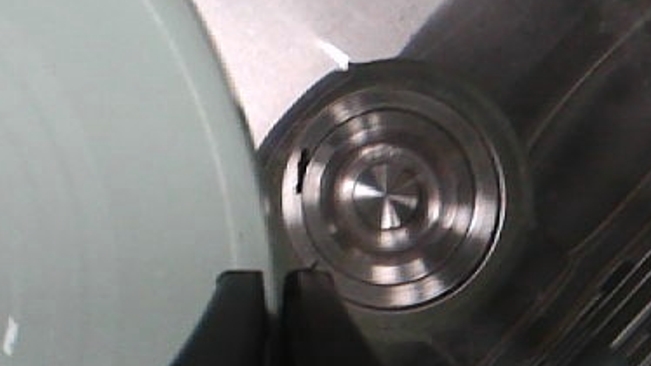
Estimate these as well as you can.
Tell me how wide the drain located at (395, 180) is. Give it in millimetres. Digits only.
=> 121
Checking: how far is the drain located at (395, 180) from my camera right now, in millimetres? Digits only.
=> 425
